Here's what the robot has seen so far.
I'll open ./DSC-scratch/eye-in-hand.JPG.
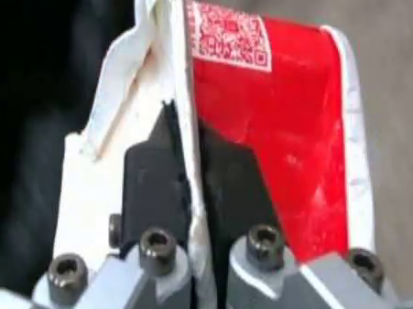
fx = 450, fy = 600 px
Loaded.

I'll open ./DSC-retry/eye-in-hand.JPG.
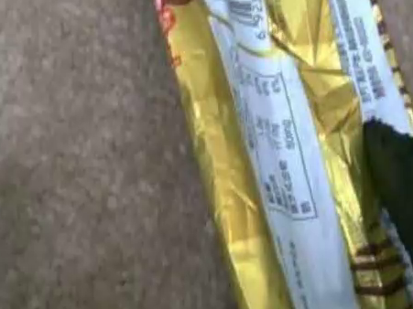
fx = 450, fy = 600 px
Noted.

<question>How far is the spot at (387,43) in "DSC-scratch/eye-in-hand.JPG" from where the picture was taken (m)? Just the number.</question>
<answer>0.616</answer>
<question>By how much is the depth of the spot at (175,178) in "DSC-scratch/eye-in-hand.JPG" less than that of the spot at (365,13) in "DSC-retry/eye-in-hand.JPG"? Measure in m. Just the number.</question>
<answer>0.023</answer>
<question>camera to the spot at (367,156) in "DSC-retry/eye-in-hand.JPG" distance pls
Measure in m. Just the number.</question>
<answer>0.121</answer>
